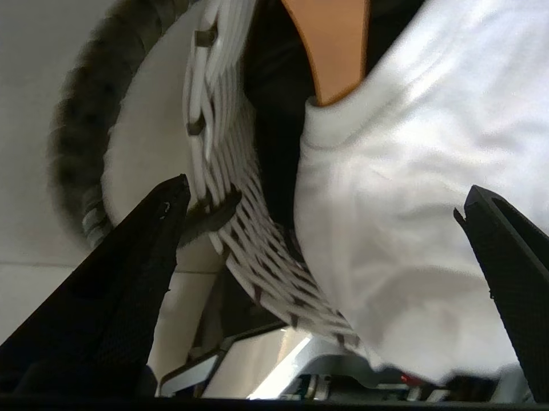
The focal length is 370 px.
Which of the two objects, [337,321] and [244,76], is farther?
[337,321]

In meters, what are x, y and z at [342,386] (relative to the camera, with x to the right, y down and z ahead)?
(0.085, 0.224, 0.453)

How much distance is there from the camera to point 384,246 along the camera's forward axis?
9.05 inches

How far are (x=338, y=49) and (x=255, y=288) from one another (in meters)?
0.148

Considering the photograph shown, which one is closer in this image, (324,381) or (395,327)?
(395,327)

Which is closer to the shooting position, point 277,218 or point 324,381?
point 277,218

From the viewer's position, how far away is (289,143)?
8.62 inches

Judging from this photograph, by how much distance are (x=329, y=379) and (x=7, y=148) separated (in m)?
0.525

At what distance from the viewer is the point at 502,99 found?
183 millimetres

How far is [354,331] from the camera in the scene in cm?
27.2

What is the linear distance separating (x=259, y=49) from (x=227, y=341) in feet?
1.111

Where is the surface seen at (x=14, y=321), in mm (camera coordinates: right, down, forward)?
(-492, 220, 732)

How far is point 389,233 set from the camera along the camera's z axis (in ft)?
0.732

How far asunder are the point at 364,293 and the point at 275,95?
0.484 ft

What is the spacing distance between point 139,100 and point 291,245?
34.4cm

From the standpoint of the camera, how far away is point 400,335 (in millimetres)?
251

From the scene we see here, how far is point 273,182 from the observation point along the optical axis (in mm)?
246

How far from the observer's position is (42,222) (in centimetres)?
60.4

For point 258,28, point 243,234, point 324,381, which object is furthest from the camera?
point 324,381

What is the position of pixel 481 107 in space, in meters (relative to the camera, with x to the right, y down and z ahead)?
(0.106, -0.050, 0.182)

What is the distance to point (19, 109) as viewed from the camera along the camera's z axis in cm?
49.9

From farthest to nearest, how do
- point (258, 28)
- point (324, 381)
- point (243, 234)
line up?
1. point (324, 381)
2. point (243, 234)
3. point (258, 28)

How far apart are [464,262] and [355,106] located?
12.0cm
